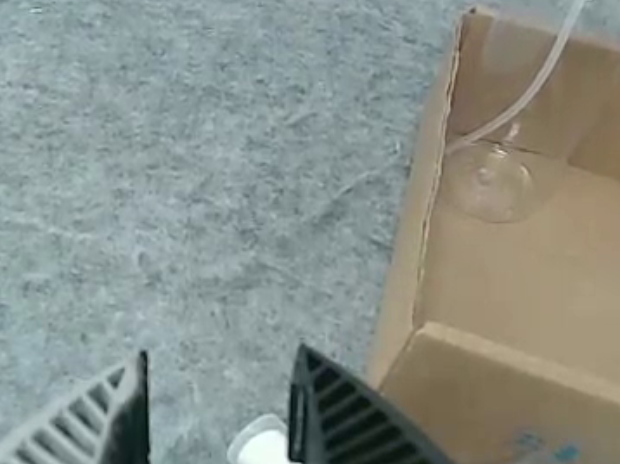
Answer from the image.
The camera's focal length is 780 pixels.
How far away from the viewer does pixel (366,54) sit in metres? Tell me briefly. Close to 0.353 m.
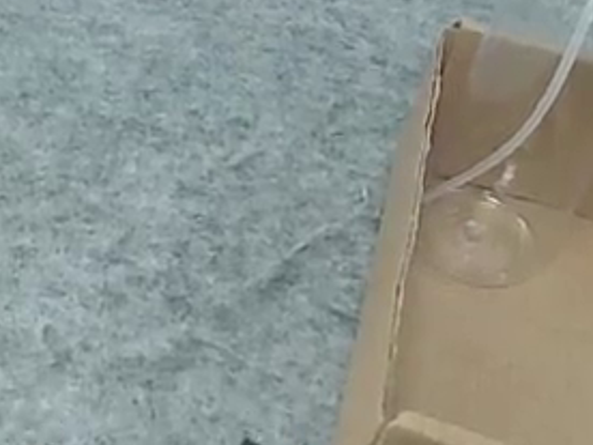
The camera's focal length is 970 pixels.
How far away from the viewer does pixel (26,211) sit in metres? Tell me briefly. Close to 0.283 m.
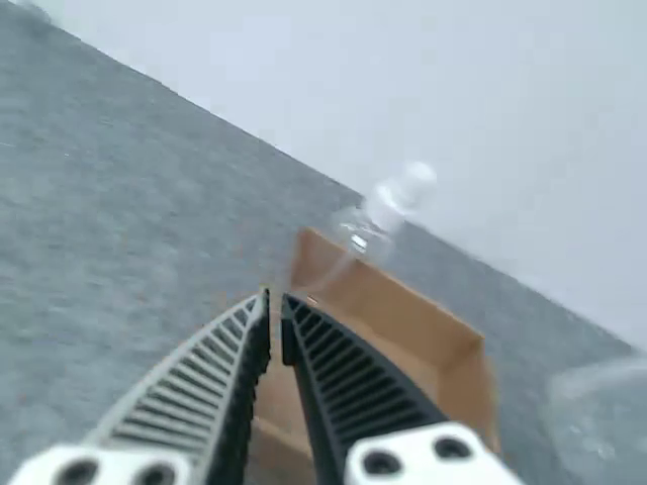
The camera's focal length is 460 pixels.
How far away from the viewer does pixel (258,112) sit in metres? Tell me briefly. Close to 0.442 m.
